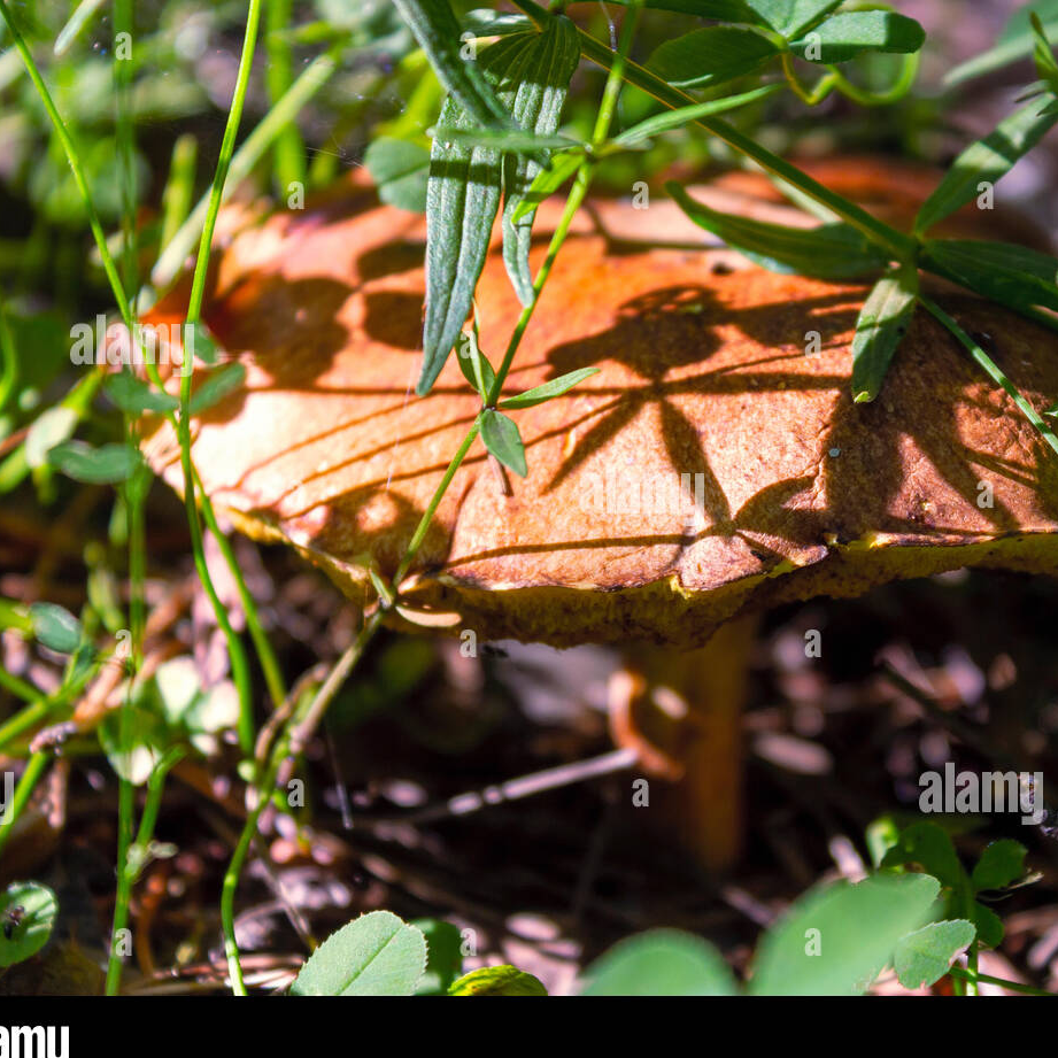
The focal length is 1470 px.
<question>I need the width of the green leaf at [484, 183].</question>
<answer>1.0 cm</answer>
